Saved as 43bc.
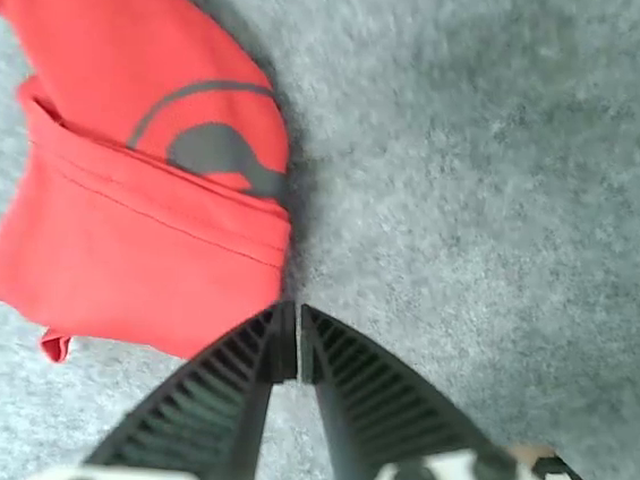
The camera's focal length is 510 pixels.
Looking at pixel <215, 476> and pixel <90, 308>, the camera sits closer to pixel <215, 476>.
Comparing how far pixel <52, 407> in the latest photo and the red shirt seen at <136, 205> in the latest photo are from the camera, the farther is pixel <52, 407> in the latest photo.
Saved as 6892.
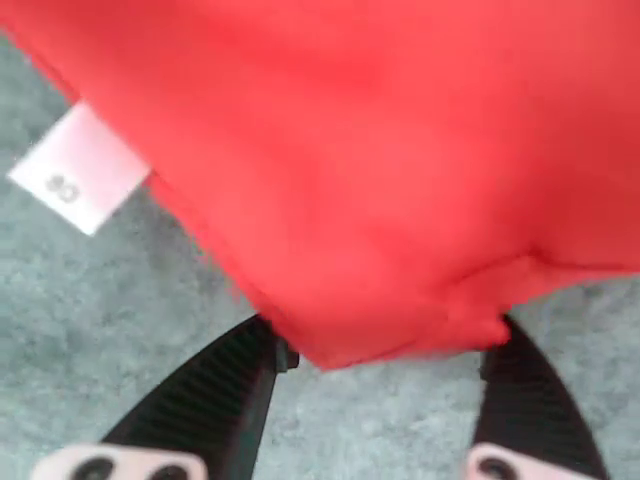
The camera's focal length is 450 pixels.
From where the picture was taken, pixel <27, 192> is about 10.6 cm away.
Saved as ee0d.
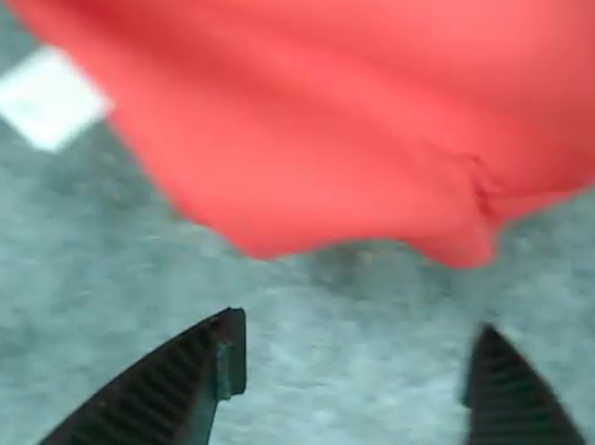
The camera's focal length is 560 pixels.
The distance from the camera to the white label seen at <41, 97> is 13.5 cm.
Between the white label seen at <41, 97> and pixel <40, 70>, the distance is 0.7 cm.
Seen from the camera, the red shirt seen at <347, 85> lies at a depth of 13.6 cm.
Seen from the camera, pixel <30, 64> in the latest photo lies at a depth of 13.2 cm.
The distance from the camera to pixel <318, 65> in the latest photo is 13.4 cm.
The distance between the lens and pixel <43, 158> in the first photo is 20.7 cm.
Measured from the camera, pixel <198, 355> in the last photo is 11.1 cm away.
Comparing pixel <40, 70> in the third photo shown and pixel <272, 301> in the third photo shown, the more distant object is pixel <272, 301> in the third photo shown.
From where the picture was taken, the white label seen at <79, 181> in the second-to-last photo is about 9.6 cm away.
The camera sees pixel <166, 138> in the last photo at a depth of 13.8 cm.
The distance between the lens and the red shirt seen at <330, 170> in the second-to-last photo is 9.7 cm.
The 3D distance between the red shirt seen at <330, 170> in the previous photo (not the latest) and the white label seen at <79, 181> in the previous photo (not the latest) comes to 5.3 cm.
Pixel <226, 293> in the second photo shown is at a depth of 11.9 cm.
